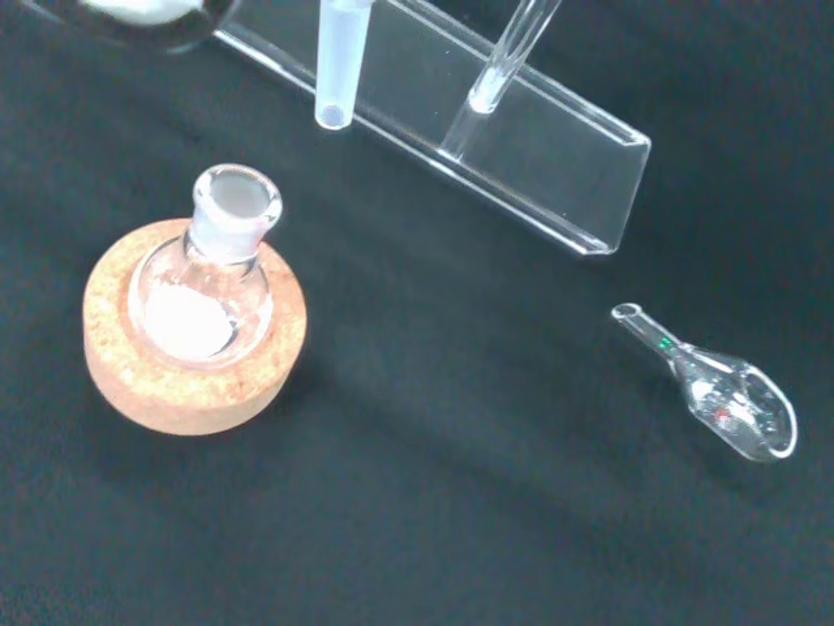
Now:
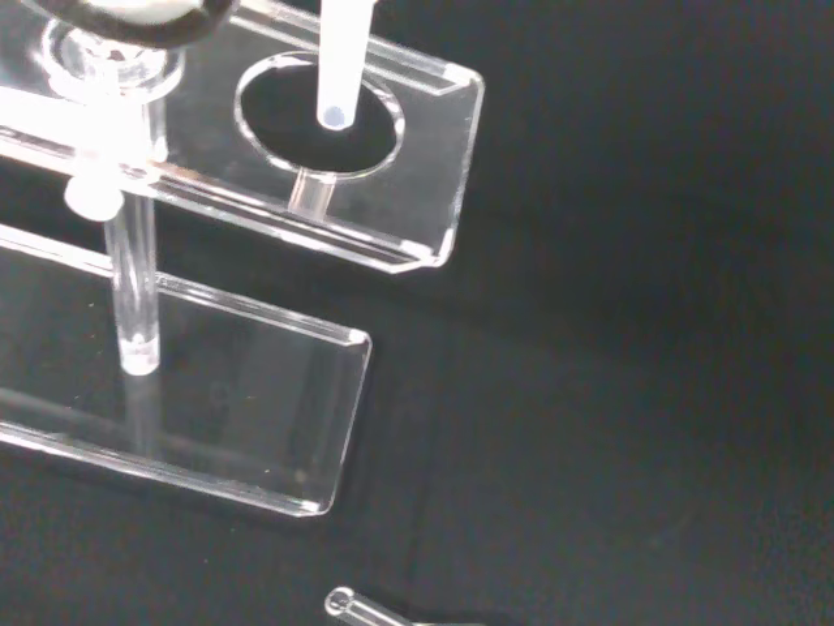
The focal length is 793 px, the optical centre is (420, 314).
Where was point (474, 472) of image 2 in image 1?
[724, 264]
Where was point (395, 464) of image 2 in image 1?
[664, 239]
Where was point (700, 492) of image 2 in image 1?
out of view
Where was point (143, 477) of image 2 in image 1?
[480, 186]
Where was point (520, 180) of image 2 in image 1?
[767, 67]
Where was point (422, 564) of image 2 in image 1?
[683, 313]
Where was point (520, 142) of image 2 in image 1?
[767, 39]
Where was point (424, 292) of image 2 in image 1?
[689, 124]
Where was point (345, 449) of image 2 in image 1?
[628, 215]
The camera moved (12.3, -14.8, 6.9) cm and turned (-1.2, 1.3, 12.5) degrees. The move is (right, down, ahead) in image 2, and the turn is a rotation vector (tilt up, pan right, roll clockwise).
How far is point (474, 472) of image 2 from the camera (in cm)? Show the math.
Match in image 1: (724, 264)
Lens distortion: small
Without the rotation = (724, 264) rotated by (1.2, -1.3, -12.5) degrees = (685, 186)
Parallax in y = 186 - 472 = -286 px
Pixels from centre = 186 - 314 = -128 px
Depth = (focal length × move down - pixels from centre × move ahead) / parallax = (793 × (-14.8) - (-128) × 6.9) / (-286) = (-11736.4 - (-883.2)) / (-286) = -10853.2 / (-286) = 37.9 cm
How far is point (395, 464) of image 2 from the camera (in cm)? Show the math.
Match in image 1: (664, 239)
Lens distortion: small
Without the rotation = (664, 239) rotated by (1.2, -1.3, -12.5) degrees = (622, 174)
Parallax in y = 174 - 464 = -290 px
Pixels from centre = 174 - 314 = -140 px
Depth = (focal length × move down - pixels from centre × move ahead) / parallax = (793 × (-14.8) - (-140) × 6.9) / (-290) = (-11736.4 - (-966)) / (-290) = -10770.4 / (-290) = 37.1 cm
